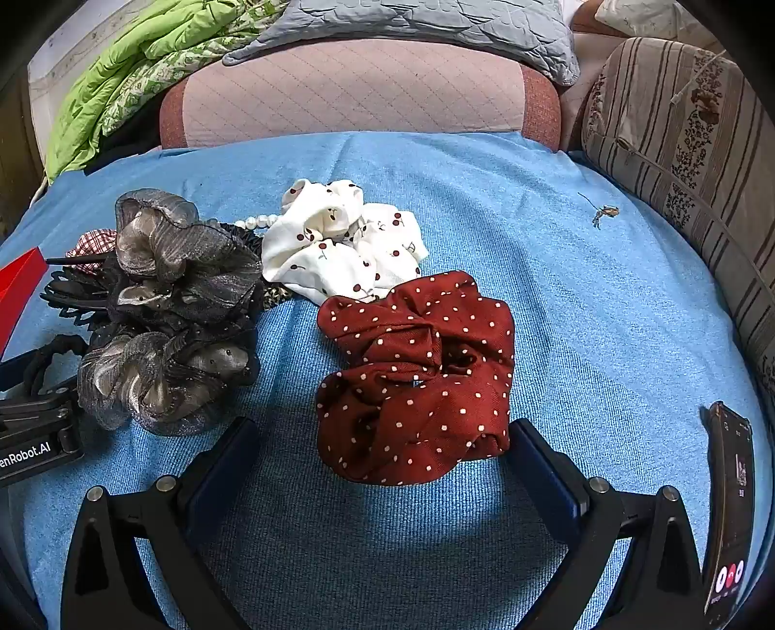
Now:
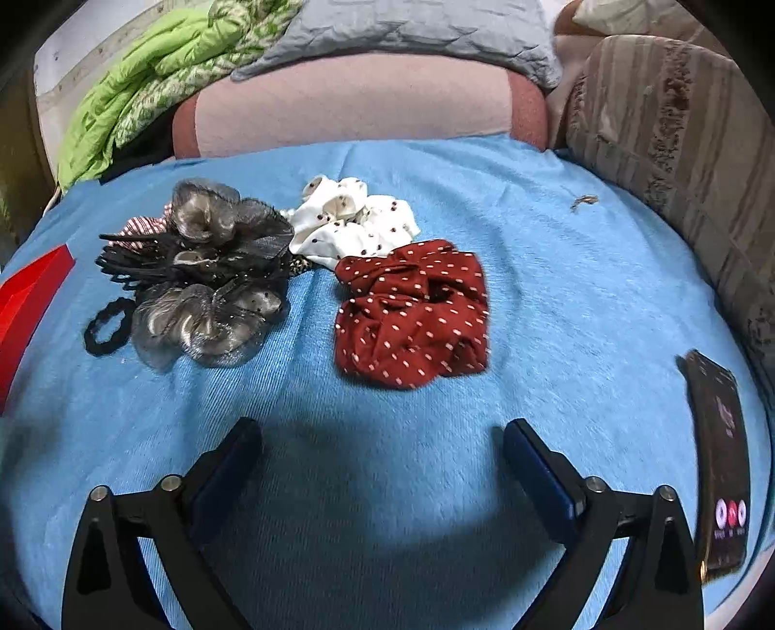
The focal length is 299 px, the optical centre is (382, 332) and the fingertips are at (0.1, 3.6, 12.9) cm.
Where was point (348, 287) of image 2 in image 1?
[335, 343]
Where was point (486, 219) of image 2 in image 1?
[506, 236]
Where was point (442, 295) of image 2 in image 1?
[459, 358]
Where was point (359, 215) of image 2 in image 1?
[353, 228]
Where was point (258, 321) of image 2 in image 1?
[219, 387]
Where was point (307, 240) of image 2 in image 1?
[285, 265]
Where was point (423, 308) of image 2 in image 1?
[435, 389]
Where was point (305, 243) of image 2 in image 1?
[282, 268]
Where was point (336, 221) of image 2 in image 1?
[322, 241]
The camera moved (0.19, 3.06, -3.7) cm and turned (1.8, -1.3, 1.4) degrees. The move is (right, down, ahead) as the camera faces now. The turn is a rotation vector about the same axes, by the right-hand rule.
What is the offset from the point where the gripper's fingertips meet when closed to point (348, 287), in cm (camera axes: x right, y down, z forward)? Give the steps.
In image 1: (335, 343)
Lens distortion: small
Corrected for the turn = (335, 343) rotated by (-1.8, 1.3, -1.4) degrees = (342, 353)
Shift in y = 353 - 287 = 66 px
Pixels from centre = 353 - 332 = 21 px
Depth = (focal length * move down - pixels from centre * move ahead) / shift = (299 * 3.06 - 21 * (-3.7)) / 66 = (914.94 - (-77.7)) / 66 = 992.64 / 66 = 15.0 cm
Right of the camera = (x - centre x) * depth / focal length = (348 - 382) * 15.0 / 299 = -1.7 cm
Down from the camera = (y - centre y) * depth / focal length = (287 - 332) * 15.0 / 299 = -2.3 cm
From the fingertips = (right, down, depth) - fingertips = (-1.7, -2.3, 15.0) - (0.1, 3.6, 12.9) = (-1.8, -5.9, 2.1) cm
Between the fingers? no
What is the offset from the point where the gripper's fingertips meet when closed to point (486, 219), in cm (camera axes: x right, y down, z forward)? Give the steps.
In image 1: (506, 236)
Lens distortion: noticeable, but triangulation still works here
Corrected for the turn = (506, 236) rotated by (-1.8, 1.3, -1.4) degrees = (510, 242)
Shift in x = 510 - 486 = 24 px
Pixels from centre = 510 - 382 = 128 px
Depth = (focal length * move right - pixels from centre * move ahead) / shift = (299 * 0.19 - 128 * (-3.7)) / 24 = (56.81 - (-473.6)) / 24 = 530.41 / 24 = 22.1 cm
Right of the camera ≈ 8.5 cm
Down from the camera ≈ -9.2 cm
From the fingertips = (right, down, depth) - fingertips = (8.5, -9.2, 22.1) - (0.1, 3.6, 12.9) = (8.4, -12.8, 9.2) cm
Between the fingers? no
